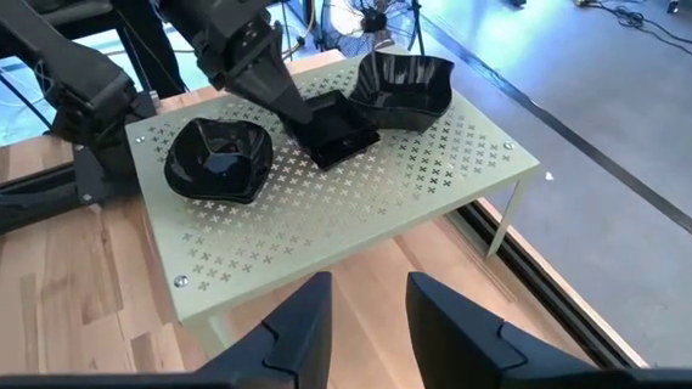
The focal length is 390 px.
I'm wondering whether the larger leaf-like plate located at (404, 84) is less wide than 2.7 inches. (Y/N)
Answer: N
i need the depth for the small square black plate located at (337, 129)
Answer: The depth is 13.7 inches.
Could you tell me how far apart the wavy-rimmed plate located at (223, 158) and the larger leaf-like plate located at (404, 84) really are?
Answer: About 7.4 inches.
